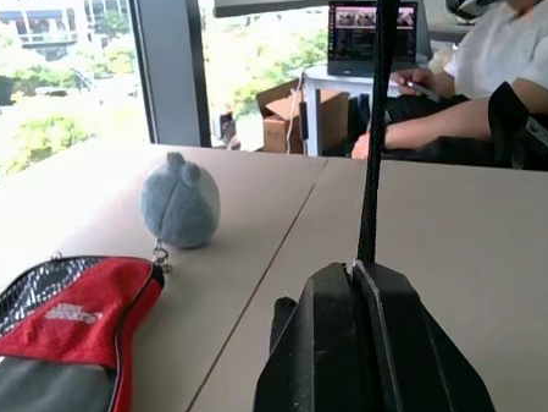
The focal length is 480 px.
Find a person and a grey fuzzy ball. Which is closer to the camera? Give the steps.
Person: at (518, 66), depth ~ 87.2 cm
Grey fuzzy ball: at (178, 199), depth ~ 38.4 cm
Compare the depths: 38.4 < 87.2
Closer to the camera: grey fuzzy ball
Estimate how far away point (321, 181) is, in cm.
54.0
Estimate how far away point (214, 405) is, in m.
0.27
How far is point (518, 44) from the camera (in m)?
0.88
